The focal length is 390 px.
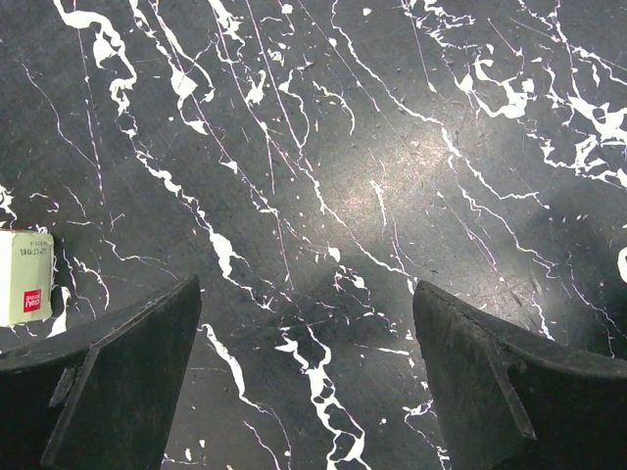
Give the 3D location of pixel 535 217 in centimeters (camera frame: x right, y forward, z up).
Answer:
(12.9, 21.4, 1.1)

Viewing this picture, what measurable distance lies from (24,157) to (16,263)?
81mm

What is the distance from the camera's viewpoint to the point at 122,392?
0.294 feet

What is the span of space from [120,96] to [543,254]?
0.275 meters

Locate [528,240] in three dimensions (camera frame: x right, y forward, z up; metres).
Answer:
(0.125, 0.215, -0.002)

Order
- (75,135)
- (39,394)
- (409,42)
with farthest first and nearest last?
1. (75,135)
2. (409,42)
3. (39,394)

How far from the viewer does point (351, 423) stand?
22.5cm

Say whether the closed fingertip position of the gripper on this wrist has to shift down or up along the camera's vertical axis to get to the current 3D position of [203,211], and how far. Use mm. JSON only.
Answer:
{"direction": "up", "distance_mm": 35}

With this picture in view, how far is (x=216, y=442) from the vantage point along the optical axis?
0.235 meters

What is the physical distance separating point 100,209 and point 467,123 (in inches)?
9.17

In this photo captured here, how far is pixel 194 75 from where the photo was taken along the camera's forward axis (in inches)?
9.51

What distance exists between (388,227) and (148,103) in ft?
0.560

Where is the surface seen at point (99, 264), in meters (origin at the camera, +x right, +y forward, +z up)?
(-0.134, 0.246, -0.018)

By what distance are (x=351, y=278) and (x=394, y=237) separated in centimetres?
3.5

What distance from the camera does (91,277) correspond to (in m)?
0.247

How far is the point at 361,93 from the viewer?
22.8 centimetres

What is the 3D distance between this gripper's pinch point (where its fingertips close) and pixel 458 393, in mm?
68

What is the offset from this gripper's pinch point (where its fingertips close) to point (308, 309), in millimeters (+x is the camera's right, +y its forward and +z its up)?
(3, 80, -24)

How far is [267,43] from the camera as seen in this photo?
236 millimetres

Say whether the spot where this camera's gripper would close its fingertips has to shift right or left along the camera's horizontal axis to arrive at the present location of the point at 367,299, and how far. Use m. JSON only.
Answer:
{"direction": "right", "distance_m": 0.038}

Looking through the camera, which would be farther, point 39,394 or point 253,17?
point 253,17

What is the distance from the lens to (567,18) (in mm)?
215

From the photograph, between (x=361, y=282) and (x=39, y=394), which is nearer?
(x=39, y=394)

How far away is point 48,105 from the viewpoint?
0.254 meters

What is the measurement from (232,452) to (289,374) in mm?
61

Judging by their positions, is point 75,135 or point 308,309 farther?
point 75,135

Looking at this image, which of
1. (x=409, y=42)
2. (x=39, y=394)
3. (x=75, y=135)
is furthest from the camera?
(x=75, y=135)
